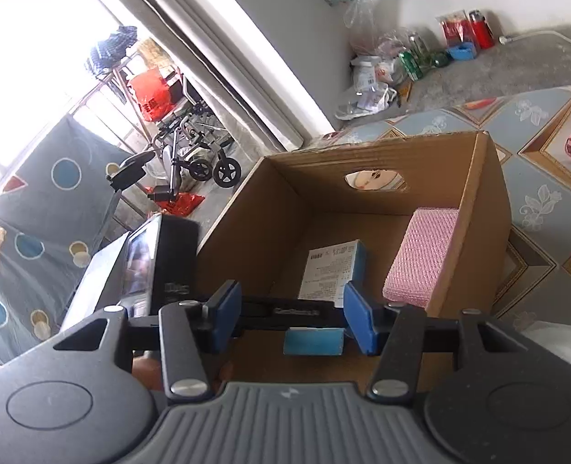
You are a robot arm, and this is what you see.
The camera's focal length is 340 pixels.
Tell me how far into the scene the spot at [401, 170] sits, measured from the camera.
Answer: Roughly 14.2 inches
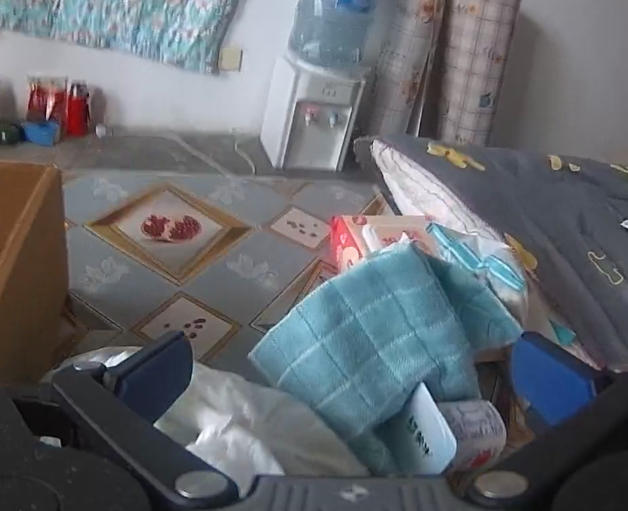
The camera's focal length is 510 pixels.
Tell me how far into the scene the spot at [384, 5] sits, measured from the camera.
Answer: Roughly 62.4 inches
